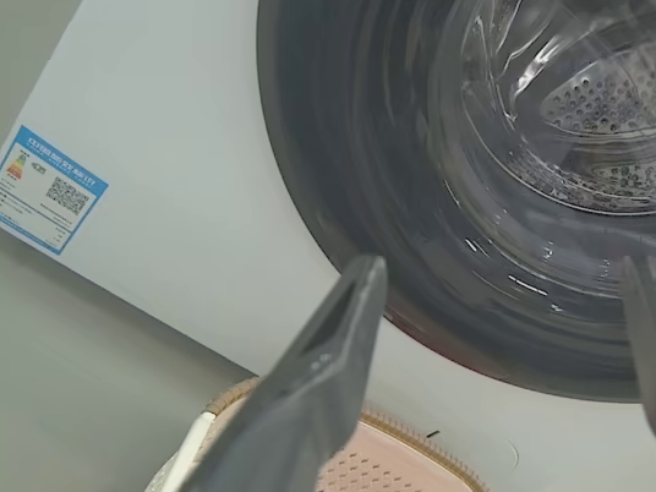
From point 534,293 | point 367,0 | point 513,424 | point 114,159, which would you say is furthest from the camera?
point 513,424

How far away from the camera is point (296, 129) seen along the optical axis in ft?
1.310

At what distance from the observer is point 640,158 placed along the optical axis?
40.0 cm

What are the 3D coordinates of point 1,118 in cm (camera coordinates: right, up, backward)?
(-30.5, 12.3, -66.8)

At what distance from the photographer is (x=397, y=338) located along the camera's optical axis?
0.536 m

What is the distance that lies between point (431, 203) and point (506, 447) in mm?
327

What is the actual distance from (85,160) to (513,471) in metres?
0.512

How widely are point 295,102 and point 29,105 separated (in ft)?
0.706

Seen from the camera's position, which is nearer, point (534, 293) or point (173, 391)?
point (534, 293)

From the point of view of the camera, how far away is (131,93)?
0.459m

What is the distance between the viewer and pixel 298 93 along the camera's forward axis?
15.23 inches

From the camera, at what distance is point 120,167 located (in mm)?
505

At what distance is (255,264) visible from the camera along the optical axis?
53.0 centimetres

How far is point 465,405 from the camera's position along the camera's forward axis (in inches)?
22.68

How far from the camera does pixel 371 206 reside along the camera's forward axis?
1.380 ft

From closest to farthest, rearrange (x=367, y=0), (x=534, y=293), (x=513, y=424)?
(x=367, y=0) < (x=534, y=293) < (x=513, y=424)

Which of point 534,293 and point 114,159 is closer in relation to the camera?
point 534,293

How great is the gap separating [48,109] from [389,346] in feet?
1.046

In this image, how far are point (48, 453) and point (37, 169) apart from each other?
0.223m

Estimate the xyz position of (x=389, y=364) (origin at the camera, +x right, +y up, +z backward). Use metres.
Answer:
(0.058, -0.111, -0.560)

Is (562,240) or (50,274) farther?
(50,274)

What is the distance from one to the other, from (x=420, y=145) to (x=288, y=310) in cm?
21.5

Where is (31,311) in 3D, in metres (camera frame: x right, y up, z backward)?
(-0.245, -0.057, -0.585)
